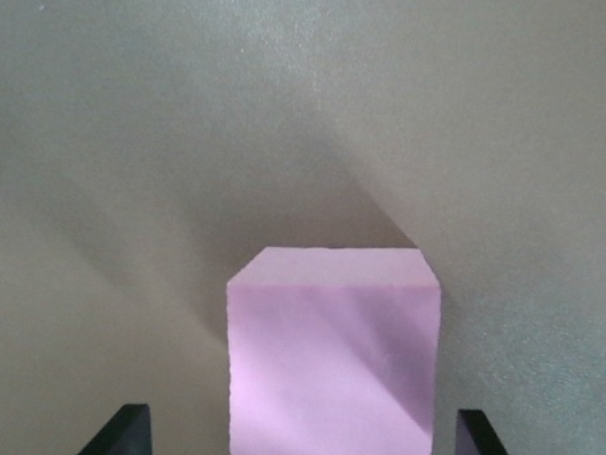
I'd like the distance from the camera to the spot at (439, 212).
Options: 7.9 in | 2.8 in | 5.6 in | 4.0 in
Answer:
7.9 in
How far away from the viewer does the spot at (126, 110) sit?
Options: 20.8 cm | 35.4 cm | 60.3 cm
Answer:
20.8 cm
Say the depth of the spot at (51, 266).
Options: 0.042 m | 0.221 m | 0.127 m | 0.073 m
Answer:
0.221 m
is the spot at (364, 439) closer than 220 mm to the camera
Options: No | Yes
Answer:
Yes
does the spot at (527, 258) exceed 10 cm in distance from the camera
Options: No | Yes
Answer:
Yes
